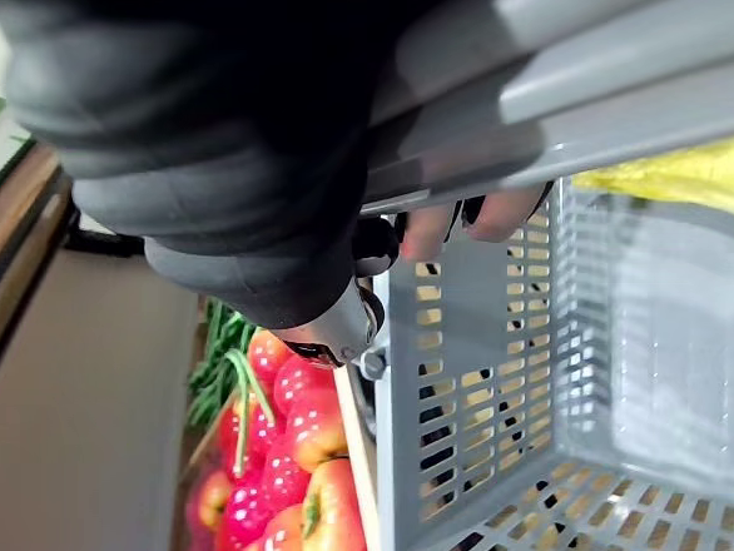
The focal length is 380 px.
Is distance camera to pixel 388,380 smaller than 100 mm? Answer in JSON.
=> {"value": false}
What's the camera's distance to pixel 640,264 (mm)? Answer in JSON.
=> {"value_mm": 279}
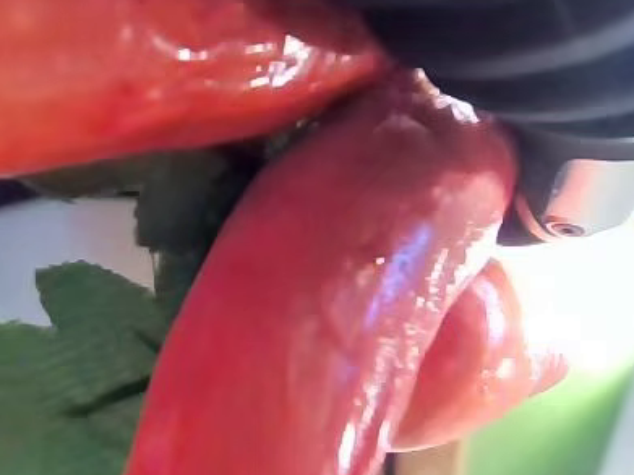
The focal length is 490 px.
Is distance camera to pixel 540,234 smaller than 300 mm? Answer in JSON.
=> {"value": true}
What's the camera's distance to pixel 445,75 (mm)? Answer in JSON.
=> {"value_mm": 79}
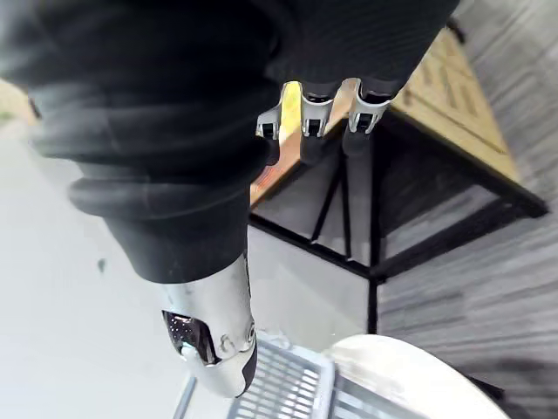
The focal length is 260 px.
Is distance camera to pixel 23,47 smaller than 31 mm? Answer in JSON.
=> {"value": false}
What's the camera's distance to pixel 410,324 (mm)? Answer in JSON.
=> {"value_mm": 953}
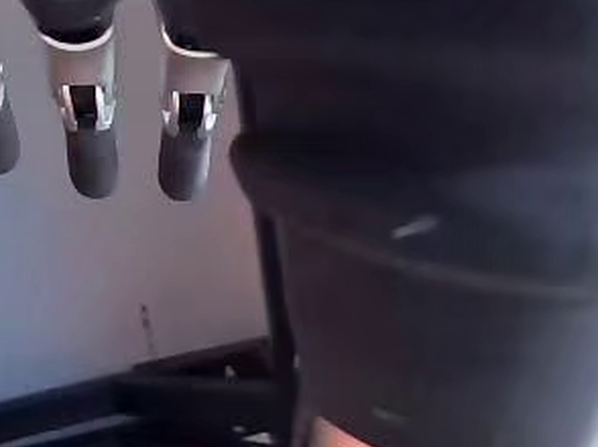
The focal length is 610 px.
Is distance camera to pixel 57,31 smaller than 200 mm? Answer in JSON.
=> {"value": true}
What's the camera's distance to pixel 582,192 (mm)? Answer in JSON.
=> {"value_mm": 62}
